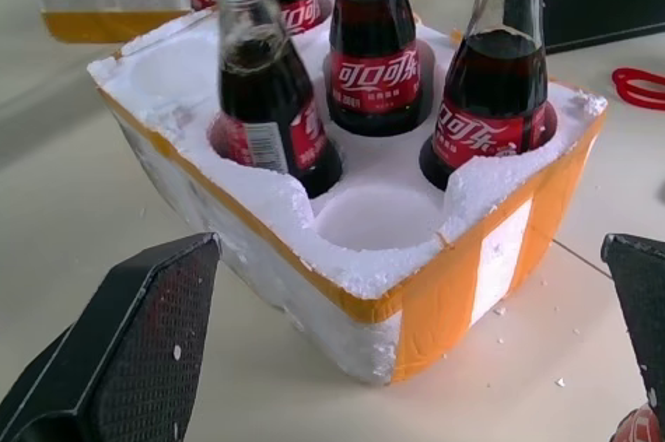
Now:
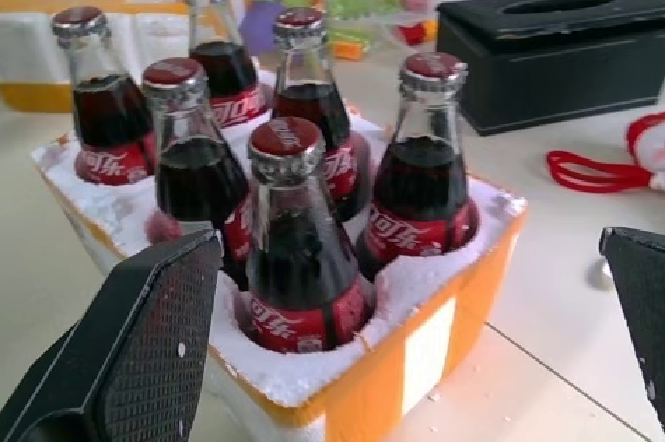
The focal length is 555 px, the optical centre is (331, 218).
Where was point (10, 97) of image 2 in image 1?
[55, 27]
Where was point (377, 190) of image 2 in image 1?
[448, 90]
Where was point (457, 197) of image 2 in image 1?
[536, 93]
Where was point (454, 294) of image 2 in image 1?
[531, 195]
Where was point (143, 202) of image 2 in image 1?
[205, 109]
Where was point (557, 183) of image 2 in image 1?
[626, 102]
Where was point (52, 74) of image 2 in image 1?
[97, 2]
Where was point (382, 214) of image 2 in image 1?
[455, 114]
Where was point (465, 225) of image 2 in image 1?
[542, 126]
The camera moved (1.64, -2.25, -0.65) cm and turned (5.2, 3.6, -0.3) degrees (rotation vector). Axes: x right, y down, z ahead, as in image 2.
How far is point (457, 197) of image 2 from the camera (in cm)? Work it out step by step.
Match in image 1: (536, 93)
Lens distortion: small
Corrected for the turn = (536, 93) rotated by (-5.2, -3.6, 0.3) degrees = (495, 148)
Shift in y = 148 - 197 = -49 px
Pixels from centre = 148 - 218 = -70 px
Depth = (focal length · move down - pixels from centre · move ahead) / shift = (555 · (-2.25) - (-70) · (-0.65)) / (-49) = (-1248.75 - 45.5) / (-49) = -1294.25 / (-49) = 26.4 cm
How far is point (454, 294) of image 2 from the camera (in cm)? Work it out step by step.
Match in image 1: (531, 195)
Lens distortion: small
Corrected for the turn = (531, 195) rotated by (-5.2, -3.6, 0.3) degrees = (492, 246)
Shift in y = 246 - 294 = -48 px
Pixels from centre = 246 - 218 = 28 px
Depth = (focal length · move down - pixels from centre · move ahead) / shift = (555 · (-2.25) - 28 · (-0.65)) / (-48) = (-1248.75 - (-18.2)) / (-48) = -1230.55 / (-48) = 25.6 cm
